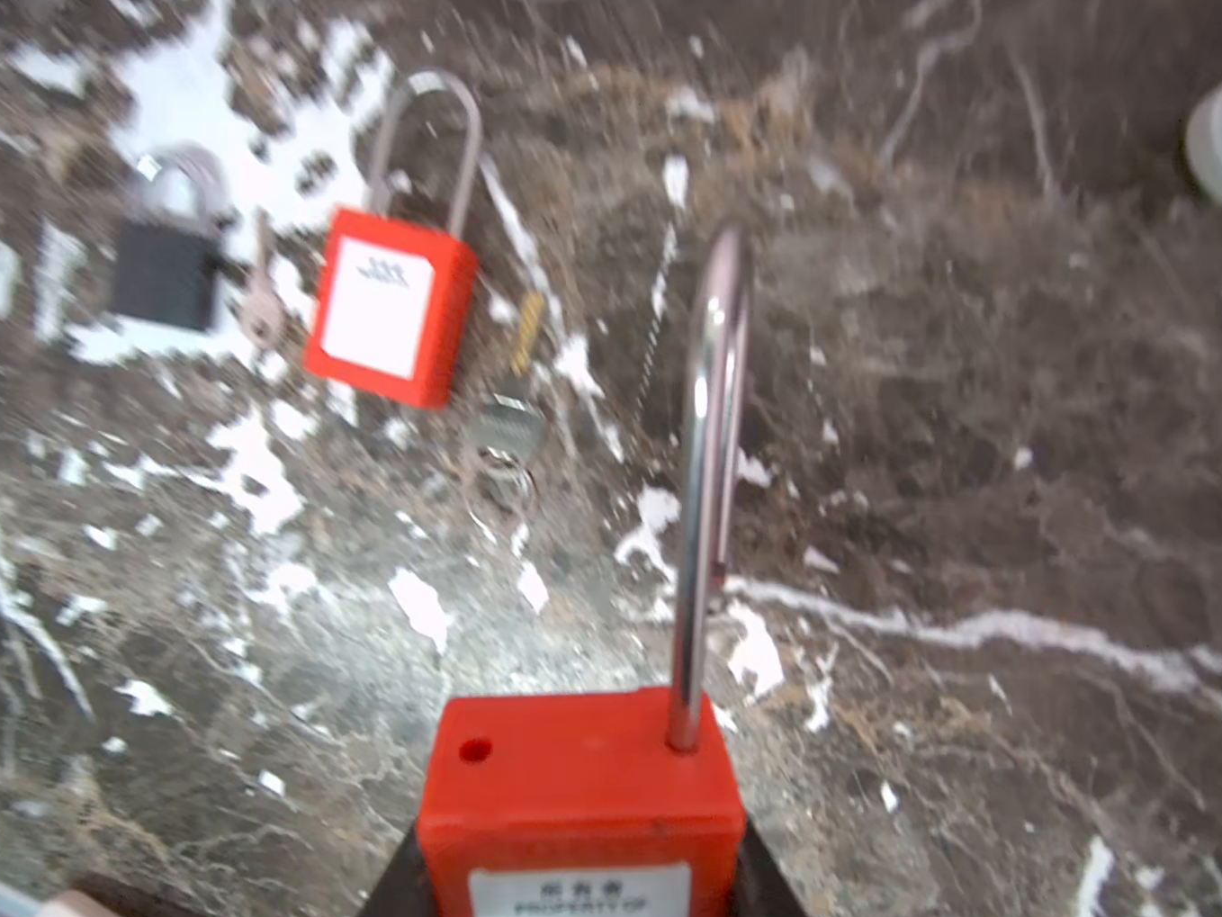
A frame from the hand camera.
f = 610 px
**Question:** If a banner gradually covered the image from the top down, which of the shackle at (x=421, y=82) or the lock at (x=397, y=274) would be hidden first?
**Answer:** The shackle

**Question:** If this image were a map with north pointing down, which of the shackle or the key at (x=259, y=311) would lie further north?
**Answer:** The key

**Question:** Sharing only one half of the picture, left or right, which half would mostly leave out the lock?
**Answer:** Right

